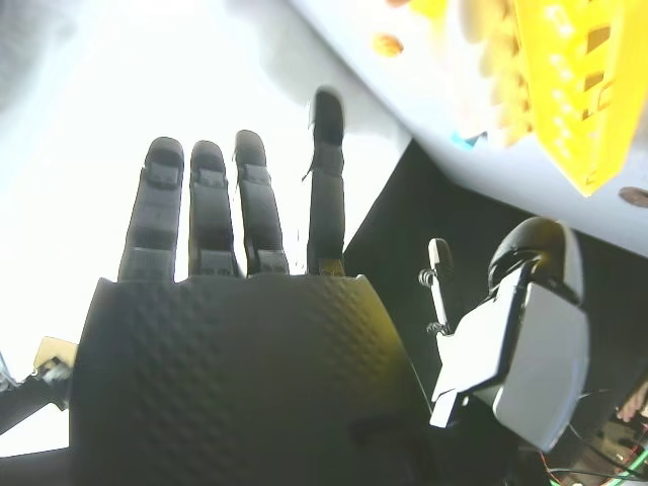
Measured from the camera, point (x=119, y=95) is 36 centimetres away.
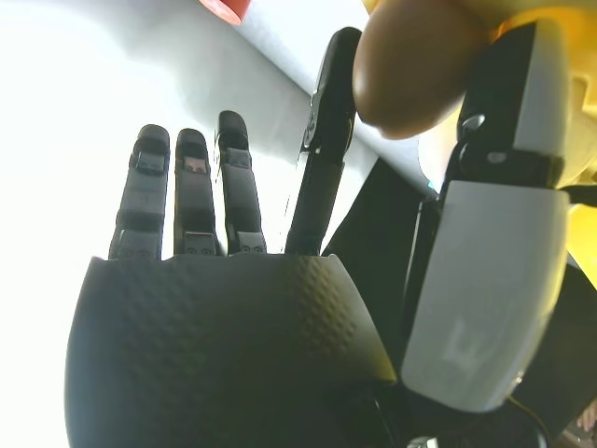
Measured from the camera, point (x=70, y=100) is 25 centimetres away.
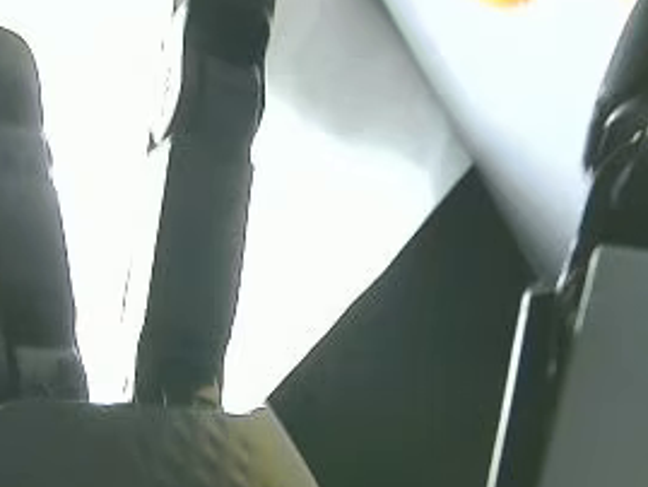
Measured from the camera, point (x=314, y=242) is 65 centimetres away.
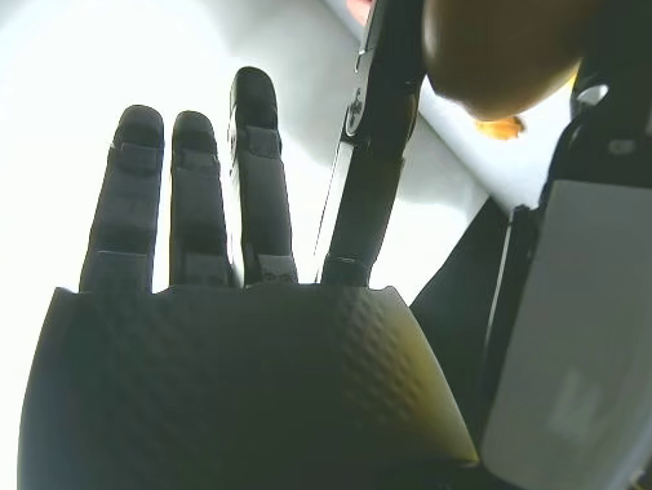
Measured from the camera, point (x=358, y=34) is 36 centimetres away.
